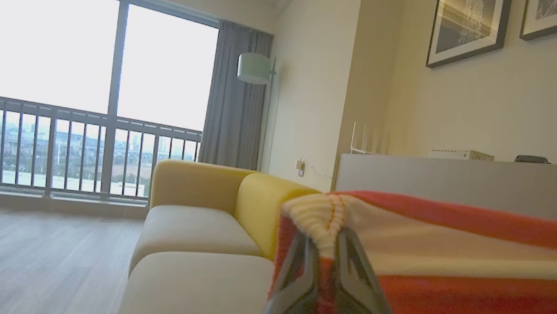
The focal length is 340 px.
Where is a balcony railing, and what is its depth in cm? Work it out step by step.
Pixel: (45, 147)
Edges: (73, 191), (86, 111)
Size in the image = √((86 - 73)² + (191 - 111)²) = 81 px
Physical size ≈ 79.6 cm
Depth = focal length × physical size / size in the image = 340 × 79.6 / 81 = 334.1 cm
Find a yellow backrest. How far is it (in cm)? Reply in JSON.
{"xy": [260, 209], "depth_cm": 199.1}
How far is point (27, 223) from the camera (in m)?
2.638
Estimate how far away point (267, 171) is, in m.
3.234
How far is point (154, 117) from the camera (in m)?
3.491
